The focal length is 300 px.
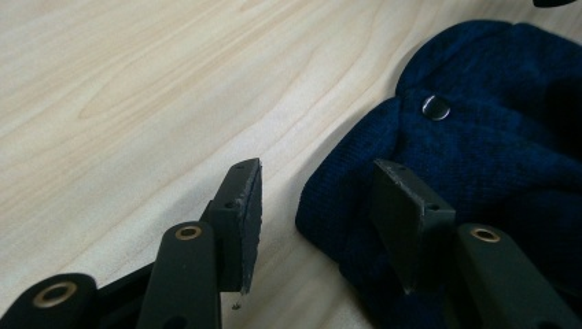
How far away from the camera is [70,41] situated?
0.480ft

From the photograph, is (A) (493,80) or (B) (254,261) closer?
(B) (254,261)

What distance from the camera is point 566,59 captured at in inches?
5.83

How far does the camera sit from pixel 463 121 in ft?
0.38

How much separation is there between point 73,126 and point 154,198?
1.98 inches

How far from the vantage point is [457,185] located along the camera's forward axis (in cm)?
9.9

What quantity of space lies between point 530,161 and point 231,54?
0.14 metres

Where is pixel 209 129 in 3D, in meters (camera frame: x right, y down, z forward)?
(-0.037, -0.016, 0.136)

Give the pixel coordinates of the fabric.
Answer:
(496, 156)

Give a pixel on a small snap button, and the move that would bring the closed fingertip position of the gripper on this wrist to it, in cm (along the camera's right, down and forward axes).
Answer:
(434, 108), offset (4.9, -3.0, 0.8)

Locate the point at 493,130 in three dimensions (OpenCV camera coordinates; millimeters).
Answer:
(75, -13, 110)

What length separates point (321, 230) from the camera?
0.10m

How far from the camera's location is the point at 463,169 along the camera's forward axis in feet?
0.33

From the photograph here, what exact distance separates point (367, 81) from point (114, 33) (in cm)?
13.3

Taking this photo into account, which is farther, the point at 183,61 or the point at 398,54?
the point at 398,54

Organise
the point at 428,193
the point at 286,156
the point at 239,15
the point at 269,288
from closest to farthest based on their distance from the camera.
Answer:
the point at 428,193, the point at 269,288, the point at 286,156, the point at 239,15

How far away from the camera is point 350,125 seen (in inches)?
5.73

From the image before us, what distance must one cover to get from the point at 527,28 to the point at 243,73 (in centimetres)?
15.6

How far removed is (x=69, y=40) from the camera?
0.481 ft
